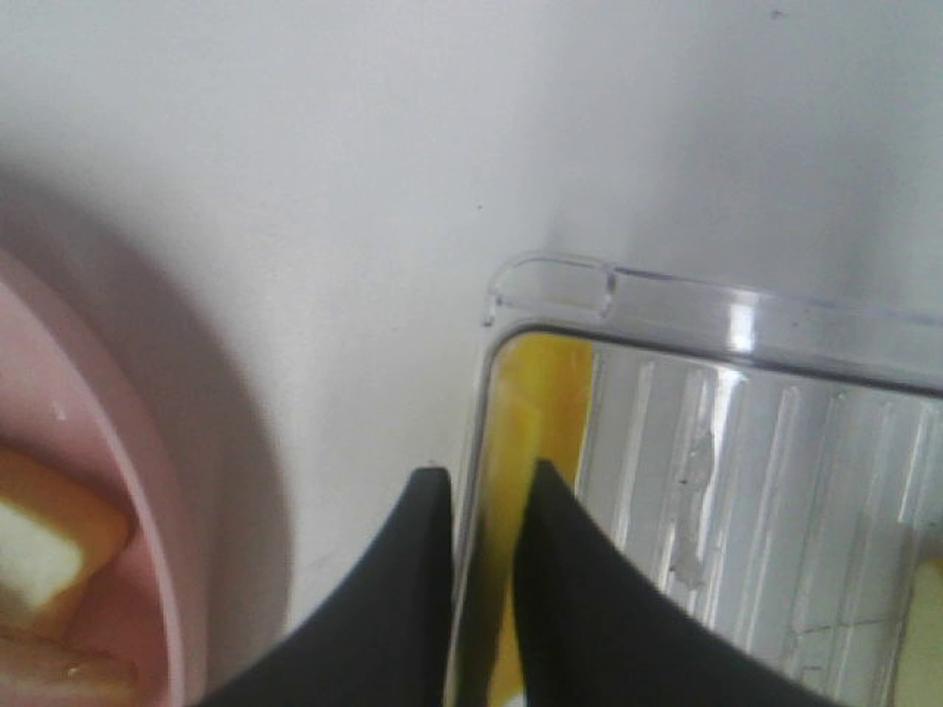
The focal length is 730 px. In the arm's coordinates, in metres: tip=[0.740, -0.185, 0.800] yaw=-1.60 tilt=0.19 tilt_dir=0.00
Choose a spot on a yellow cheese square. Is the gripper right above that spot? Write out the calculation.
Yellow cheese square: at (548, 389)
Spot straight below the gripper: (467, 412)
Error right in the image ≈ 0.019 m
Error up in the image ≈ 0.008 m
Image right, in the arm's axes = (cos(yaw), sin(yaw)) = (cos(-1.60), sin(-1.60)) = (-0.029, -1.000)
Image up, in the arm's axes = (-sin(yaw), cos(yaw)) = (1.000, -0.029)
Move = error right × image right + error up × image up = 0.019 × (-0.029, -1.000) + 0.008 × (1.000, -0.029) = (0.007, -0.019) m
Target = tip + move = (0.740, -0.185) + (0.007, -0.019) = (0.747, -0.204) m
Distance to move = √(0.007² + (-0.019)²) = 0.02025 m
Lined up (within 0.02 m)? 0.02025 ≥ 0.02, so no
